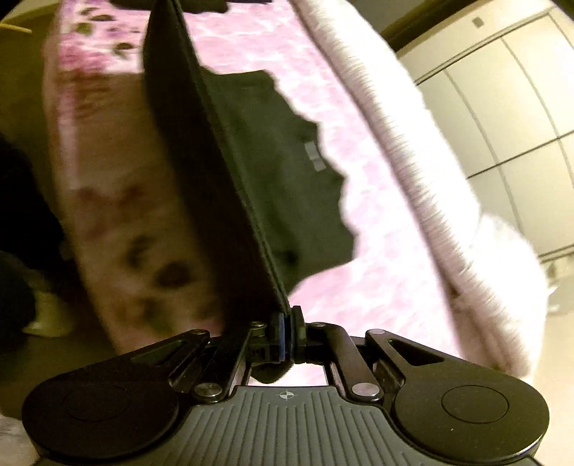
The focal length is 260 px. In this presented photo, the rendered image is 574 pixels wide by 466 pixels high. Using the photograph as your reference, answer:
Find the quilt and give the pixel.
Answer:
(430, 161)

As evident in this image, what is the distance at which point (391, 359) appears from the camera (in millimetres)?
69

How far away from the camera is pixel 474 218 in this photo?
0.919m

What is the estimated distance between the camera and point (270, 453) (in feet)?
0.126

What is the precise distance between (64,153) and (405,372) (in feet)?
1.607

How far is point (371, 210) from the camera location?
0.668m

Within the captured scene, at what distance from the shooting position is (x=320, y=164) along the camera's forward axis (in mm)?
586

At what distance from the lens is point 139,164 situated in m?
0.363

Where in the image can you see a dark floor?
(45, 360)

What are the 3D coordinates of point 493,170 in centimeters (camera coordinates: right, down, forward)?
(145.9, -54.7, 129.7)

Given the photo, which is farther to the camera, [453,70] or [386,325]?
[453,70]

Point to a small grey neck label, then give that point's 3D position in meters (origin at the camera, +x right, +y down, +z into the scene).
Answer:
(314,153), at (0.079, -0.228, 0.586)

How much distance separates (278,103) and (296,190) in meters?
0.241

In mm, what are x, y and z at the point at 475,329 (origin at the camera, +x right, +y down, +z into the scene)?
(750, 304, 766)

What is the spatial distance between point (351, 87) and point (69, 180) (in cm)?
88.4

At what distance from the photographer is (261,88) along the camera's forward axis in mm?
556

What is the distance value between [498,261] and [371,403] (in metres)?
1.044

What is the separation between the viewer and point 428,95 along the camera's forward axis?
145.2 cm

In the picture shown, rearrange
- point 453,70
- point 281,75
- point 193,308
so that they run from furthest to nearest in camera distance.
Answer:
1. point 453,70
2. point 281,75
3. point 193,308

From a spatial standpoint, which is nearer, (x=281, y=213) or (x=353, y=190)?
(x=281, y=213)
